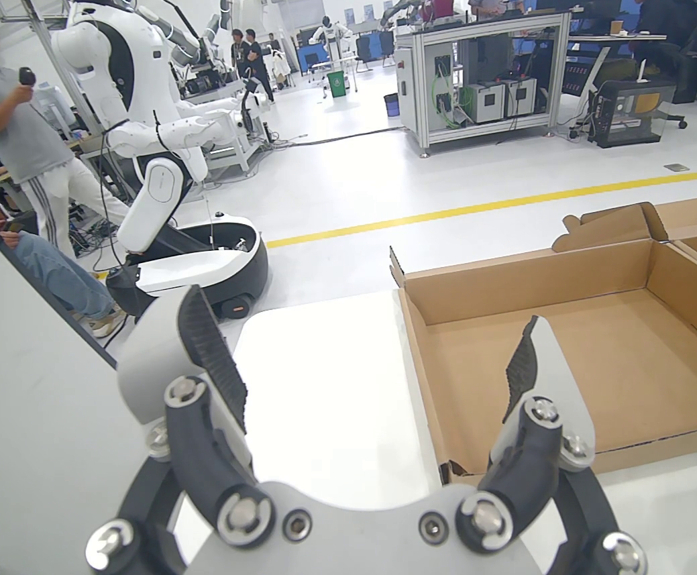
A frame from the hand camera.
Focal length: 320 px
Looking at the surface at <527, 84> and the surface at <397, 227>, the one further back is the surface at <527, 84>.
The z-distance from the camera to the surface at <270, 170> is 3.41 m.
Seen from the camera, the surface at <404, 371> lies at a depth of 0.38 m.
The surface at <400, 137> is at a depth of 3.41 m.
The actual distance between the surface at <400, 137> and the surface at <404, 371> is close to 3.50 m.
